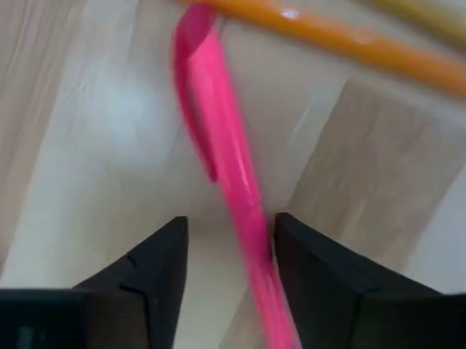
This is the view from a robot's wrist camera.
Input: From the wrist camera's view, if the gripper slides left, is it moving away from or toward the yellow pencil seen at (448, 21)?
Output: away from
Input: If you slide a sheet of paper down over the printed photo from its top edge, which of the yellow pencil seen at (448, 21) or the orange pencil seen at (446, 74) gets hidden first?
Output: the yellow pencil
